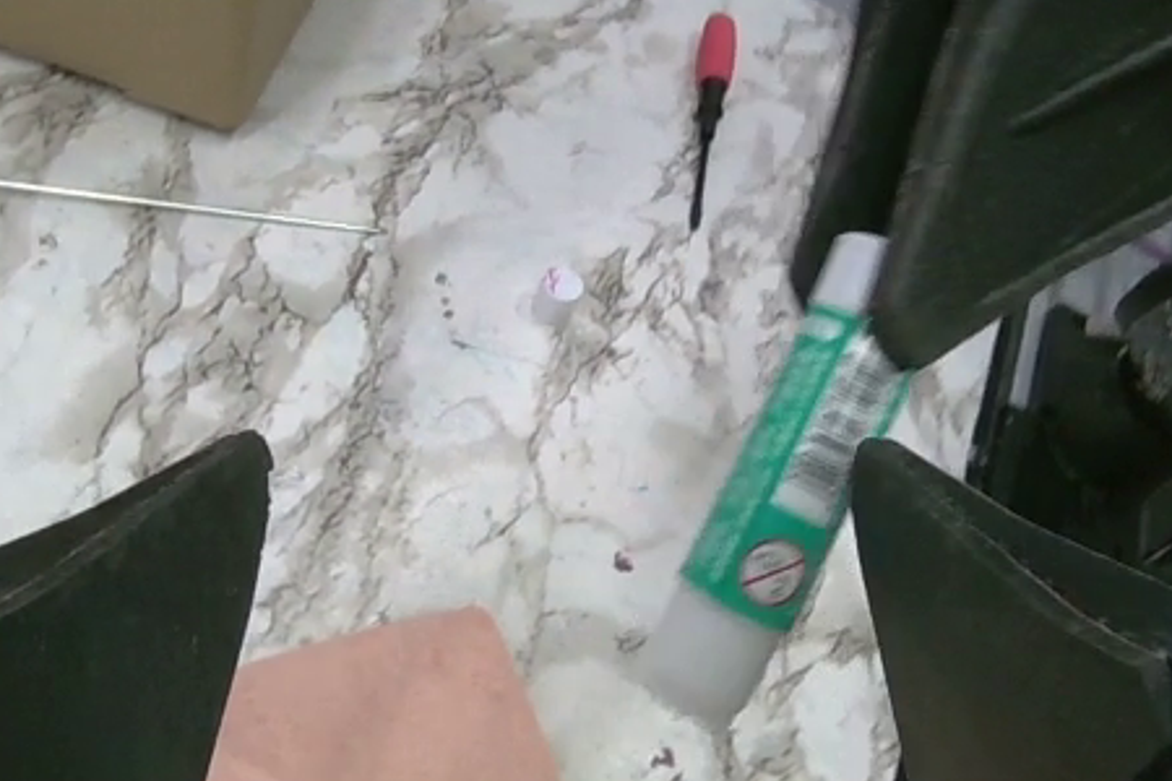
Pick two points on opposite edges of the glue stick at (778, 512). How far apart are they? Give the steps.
True size ~ 6.3 cm
Edges: (684, 712), (864, 331)
Size in the image = sqrt((864 - 684)**2 + (712 - 331)**2) = 421 px
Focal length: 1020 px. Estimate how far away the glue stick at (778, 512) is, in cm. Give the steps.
Distance from the camera = focal length * true size / size in the image = 1020 * 6.3 / 421 = 15.3 cm
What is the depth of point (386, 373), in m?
0.445
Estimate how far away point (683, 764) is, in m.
0.394
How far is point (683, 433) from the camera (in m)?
0.478
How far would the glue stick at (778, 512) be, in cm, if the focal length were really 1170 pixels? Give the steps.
Distance from the camera = focal length * true size / size in the image = 1170 * 6.3 / 421 = 17.5 cm
